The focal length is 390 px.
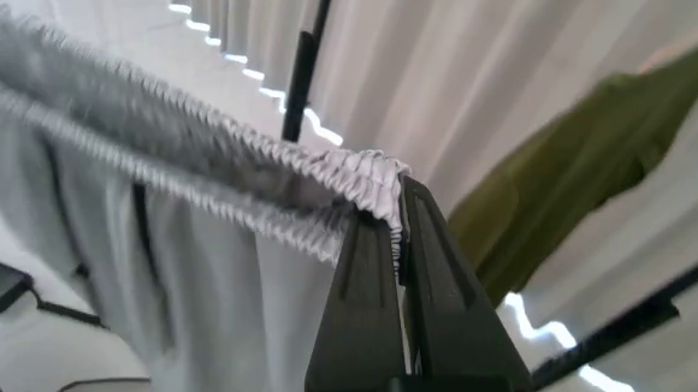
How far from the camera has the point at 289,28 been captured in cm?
165.5

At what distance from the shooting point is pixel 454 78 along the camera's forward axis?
1.263 meters

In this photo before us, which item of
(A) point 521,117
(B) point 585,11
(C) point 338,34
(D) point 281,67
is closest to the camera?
(B) point 585,11

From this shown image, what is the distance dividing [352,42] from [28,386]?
4.545 feet

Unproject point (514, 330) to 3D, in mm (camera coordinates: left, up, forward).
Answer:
(-571, -463, 1316)

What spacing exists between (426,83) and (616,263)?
821 millimetres

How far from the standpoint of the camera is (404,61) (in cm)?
137.0

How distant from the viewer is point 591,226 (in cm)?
112.6

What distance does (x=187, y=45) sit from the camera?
194.9 centimetres

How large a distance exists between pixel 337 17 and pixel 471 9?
545mm

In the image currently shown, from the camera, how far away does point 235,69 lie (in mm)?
1918

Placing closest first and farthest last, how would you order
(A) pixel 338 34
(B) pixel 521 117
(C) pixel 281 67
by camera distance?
(B) pixel 521 117 < (A) pixel 338 34 < (C) pixel 281 67

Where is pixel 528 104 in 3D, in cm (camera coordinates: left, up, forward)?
(-52.9, 27.1, 112.6)

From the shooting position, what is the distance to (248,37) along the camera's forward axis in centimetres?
186.7

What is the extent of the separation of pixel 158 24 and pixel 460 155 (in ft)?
5.518

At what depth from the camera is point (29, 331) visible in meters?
0.912

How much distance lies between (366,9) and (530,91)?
0.647m

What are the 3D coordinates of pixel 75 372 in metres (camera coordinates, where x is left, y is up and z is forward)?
(0.618, -0.399, 0.880)

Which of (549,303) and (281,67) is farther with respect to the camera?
(281,67)

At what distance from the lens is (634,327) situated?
1.733ft

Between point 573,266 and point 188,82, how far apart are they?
66.78 inches

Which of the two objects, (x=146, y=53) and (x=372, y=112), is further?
(x=146, y=53)

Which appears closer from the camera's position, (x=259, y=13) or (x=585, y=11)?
(x=585, y=11)
